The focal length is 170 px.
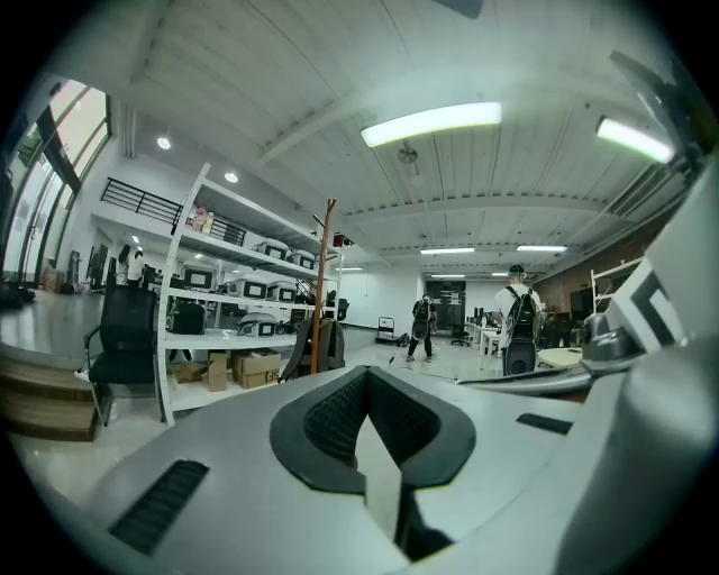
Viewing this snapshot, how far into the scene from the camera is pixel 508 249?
3491 millimetres

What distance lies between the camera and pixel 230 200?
1170 millimetres

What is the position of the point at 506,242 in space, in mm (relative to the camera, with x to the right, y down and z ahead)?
(3556, -1083, 3412)

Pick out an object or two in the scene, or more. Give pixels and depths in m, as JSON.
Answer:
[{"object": "backpack", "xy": [310, 348], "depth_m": 0.911}]

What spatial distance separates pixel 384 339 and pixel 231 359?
4.33m

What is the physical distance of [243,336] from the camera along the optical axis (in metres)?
1.45

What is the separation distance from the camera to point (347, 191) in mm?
2569

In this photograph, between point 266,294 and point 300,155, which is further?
point 300,155

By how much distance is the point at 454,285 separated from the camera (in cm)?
550.0

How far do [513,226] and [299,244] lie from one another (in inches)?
160.29

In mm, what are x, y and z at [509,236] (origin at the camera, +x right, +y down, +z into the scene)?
(3394, -1141, 3128)

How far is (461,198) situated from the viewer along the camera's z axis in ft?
7.56

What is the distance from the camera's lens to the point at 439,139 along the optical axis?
143.3 centimetres

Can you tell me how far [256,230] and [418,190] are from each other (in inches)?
93.03

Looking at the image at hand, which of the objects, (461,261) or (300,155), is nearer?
(300,155)

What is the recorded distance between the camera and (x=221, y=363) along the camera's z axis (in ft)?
3.62

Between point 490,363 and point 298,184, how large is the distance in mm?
5097

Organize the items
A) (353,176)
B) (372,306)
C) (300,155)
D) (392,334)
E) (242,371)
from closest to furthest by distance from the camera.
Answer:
(242,371) < (300,155) < (353,176) < (392,334) < (372,306)
